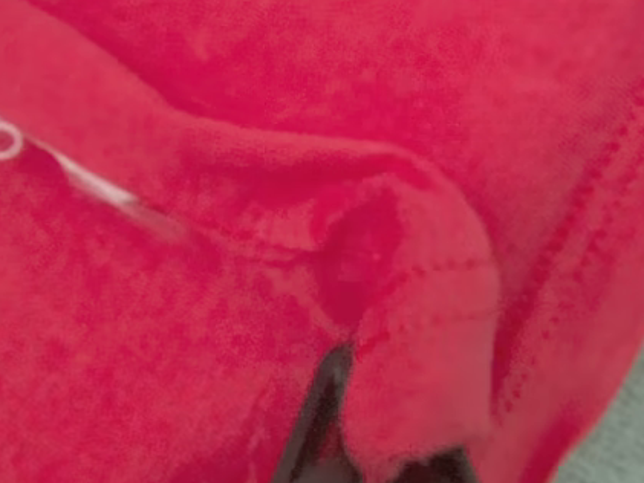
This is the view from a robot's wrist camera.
**Question:** Report the point-to-point distance between the surface at (45,277) and the surface at (410,278). Report lengths in cm.
**Answer:** 5.1

**Question:** What's the depth to the surface at (563,20), in cm?
**Answer:** 10.9

**Question:** Given 19 centimeters, is the surface at (540,150) nearer the camera than that?
**Answer:** Yes.

**Question:** Find the distance between the surface at (92,204) and the camera. Report lengths in cm.
**Answer:** 10.7

**Question:** The surface at (638,425): more than 5 centimeters from the lens or not?
**Answer:** Yes.

